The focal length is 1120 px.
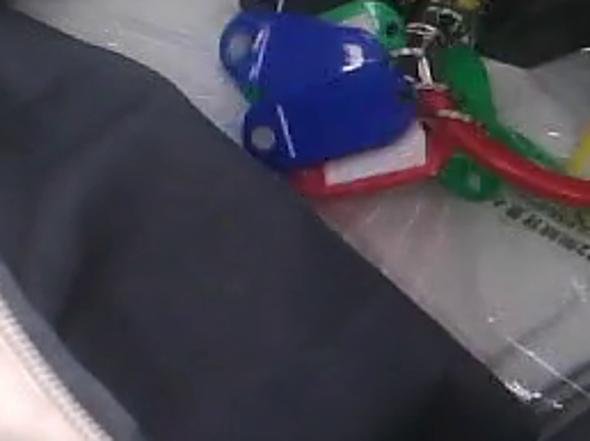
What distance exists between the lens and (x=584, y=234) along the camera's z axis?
33.6 centimetres

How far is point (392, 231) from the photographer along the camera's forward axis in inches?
13.06

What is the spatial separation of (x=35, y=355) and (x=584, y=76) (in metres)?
0.236

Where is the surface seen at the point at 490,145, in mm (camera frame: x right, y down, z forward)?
(54, -21, 321)

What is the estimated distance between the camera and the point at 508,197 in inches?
13.30

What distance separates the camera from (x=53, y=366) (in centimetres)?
16.1

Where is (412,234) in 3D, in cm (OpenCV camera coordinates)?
(3.4, 0.4, 33.2)

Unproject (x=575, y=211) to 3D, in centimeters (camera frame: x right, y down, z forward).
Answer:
(8.2, -0.2, 33.7)

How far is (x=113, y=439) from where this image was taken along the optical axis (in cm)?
15.5

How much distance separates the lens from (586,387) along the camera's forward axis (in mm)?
318

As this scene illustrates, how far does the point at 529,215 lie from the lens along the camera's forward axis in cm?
33.7

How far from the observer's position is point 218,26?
13.37 inches

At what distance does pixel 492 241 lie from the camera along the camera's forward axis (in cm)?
33.3
